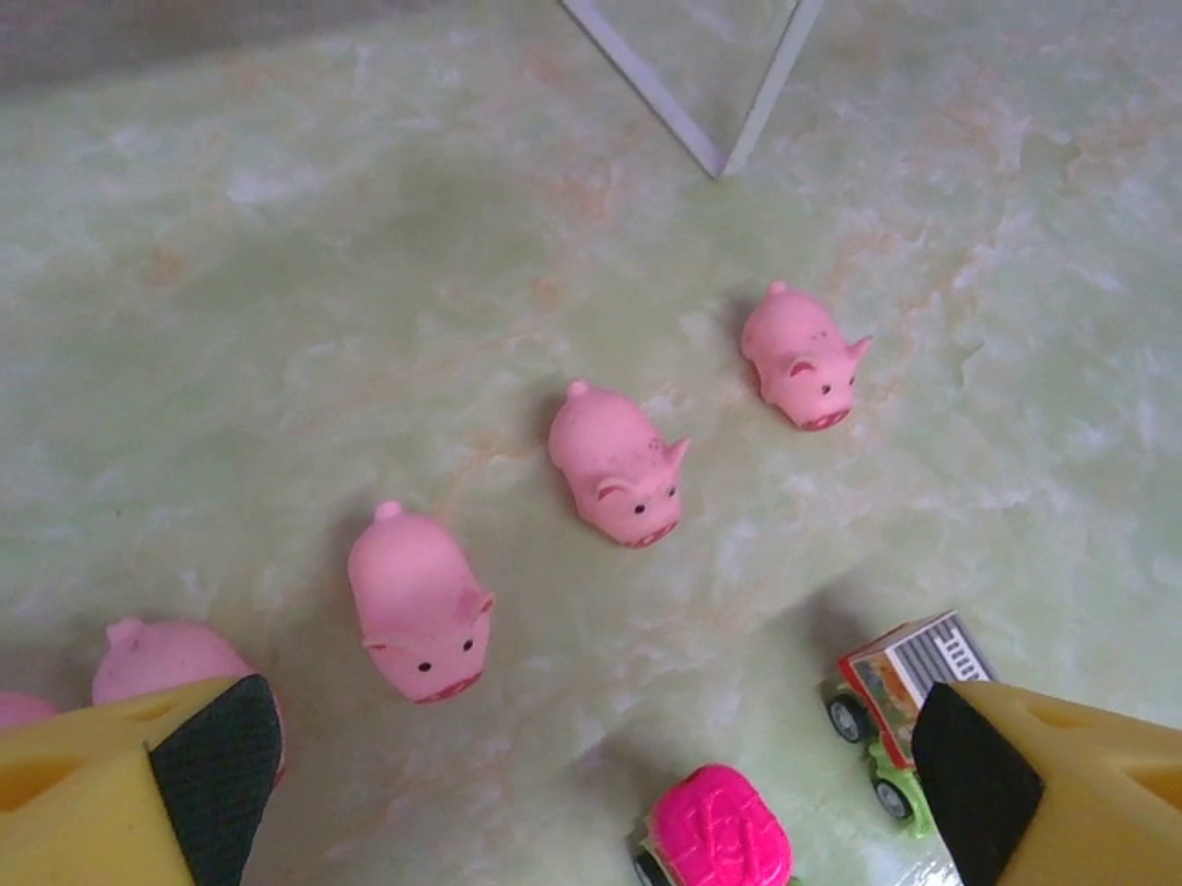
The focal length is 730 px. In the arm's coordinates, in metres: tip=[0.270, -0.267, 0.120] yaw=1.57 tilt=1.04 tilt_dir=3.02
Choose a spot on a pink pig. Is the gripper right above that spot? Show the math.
Pink pig: at (806, 364)
Where the gripper would land: (518, 755)
Offset right in the image ≈ 0.081 m
Offset up in the image ≈ 0.114 m
Image right, in the arm's axes = (cos(yaw), sin(yaw)) = (cos(1.57), sin(1.57)) = (0.001, 1.000)
Image up, in the arm's axes = (-sin(yaw), cos(yaw)) = (-1.000, 0.001)
Move = offset right × image right + offset up × image up = 0.081 × (0.001, 1.000) + 0.114 × (-1.000, 0.001) = (-0.114, 0.081) m
New position = tip + move = (0.270, -0.267) + (-0.114, 0.081) = (0.156, -0.186) m
Distance to move = √((-0.114)² + 0.081²) = 0.140 m
Lined up (within 0.02 m)? 0.140 ≥ 0.02, so no
